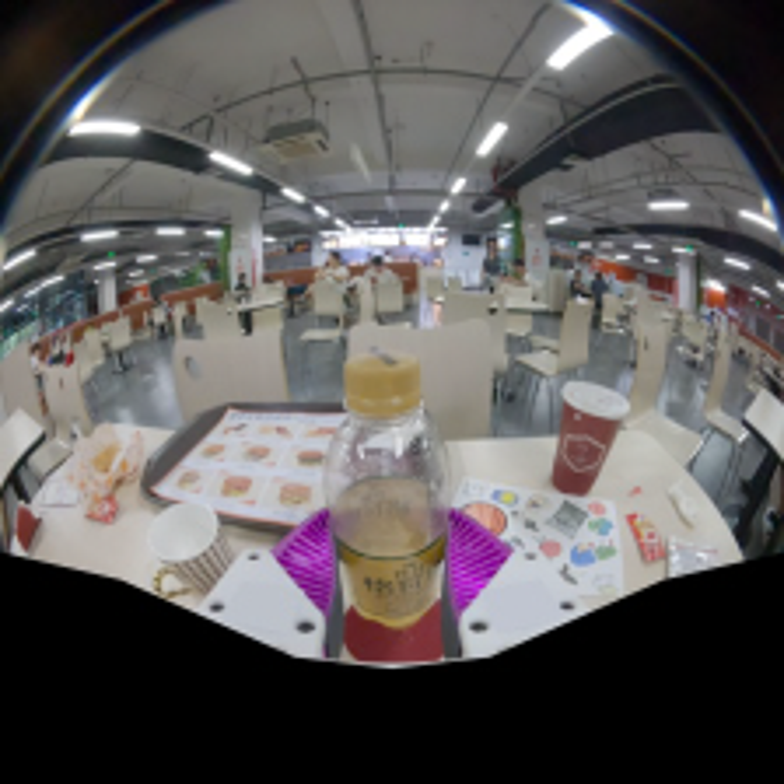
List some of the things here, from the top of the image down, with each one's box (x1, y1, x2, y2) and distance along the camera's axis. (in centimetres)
white chair: [374, 280, 406, 318]; 386.2 cm
white chair: [312, 280, 346, 326]; 357.0 cm
white chair: [514, 301, 592, 430]; 153.0 cm
white chair: [200, 301, 242, 340]; 204.2 cm
white chair: [252, 308, 284, 332]; 306.3 cm
white chair: [350, 318, 494, 441]; 71.5 cm
white chair: [172, 329, 290, 420]; 69.2 cm
red paper cup: [553, 382, 630, 497]; 27.1 cm
brown serving tray: [140, 402, 346, 532]; 41.4 cm
sticker sheet: [154, 410, 346, 528]; 38.0 cm
sticker sheet: [455, 480, 623, 598]; 25.6 cm
striped white mug: [147, 504, 234, 595]; 19.3 cm

